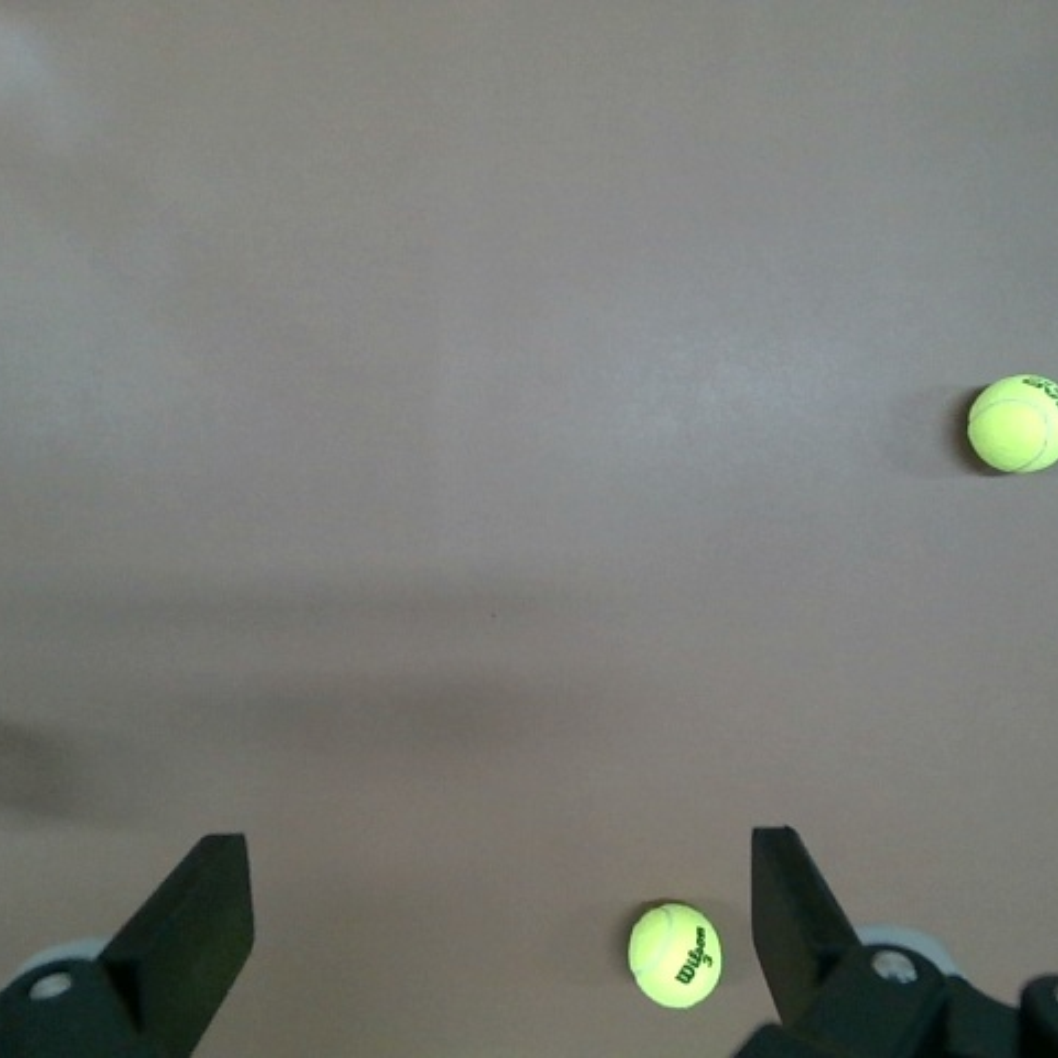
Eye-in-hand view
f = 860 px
**Hey, how wide's the ball at (673, 953)?**
Somewhere near 68 millimetres.

**What depth would a depth sensor at the camera report for the ball at (673, 953)?**
The ball at (673, 953) sits about 602 millimetres away.

